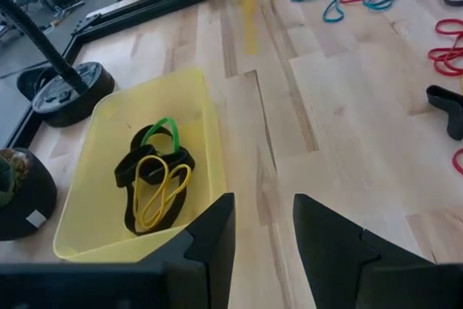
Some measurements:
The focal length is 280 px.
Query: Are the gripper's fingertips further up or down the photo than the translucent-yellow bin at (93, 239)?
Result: The gripper's fingertips are further up in the photo.
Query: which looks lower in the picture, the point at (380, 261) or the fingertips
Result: In the picture, the point at (380, 261) appears lower than the fingertips.
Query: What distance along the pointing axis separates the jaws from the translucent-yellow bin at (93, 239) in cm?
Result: Close to 9.6 cm.
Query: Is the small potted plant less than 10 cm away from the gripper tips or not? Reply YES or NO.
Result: NO
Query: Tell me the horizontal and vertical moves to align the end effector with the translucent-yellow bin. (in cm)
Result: 13.2 cm to the left and 8.7 cm down, then it's aligned.
